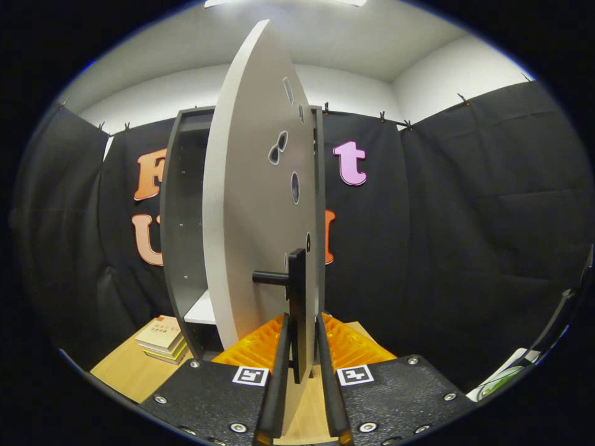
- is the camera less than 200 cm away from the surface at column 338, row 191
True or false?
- true
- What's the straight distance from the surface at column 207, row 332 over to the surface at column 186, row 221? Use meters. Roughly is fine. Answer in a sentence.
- The vector from the surface at column 207, row 332 to the surface at column 186, row 221 has a length of 0.43 m.
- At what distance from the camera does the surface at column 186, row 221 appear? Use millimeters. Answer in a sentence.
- The z-distance from the camera to the surface at column 186, row 221 is 525 mm.
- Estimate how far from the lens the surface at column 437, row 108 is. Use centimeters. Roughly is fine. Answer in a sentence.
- Looking through the camera, the surface at column 437, row 108 is about 110 cm away.
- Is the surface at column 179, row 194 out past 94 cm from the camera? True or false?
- false
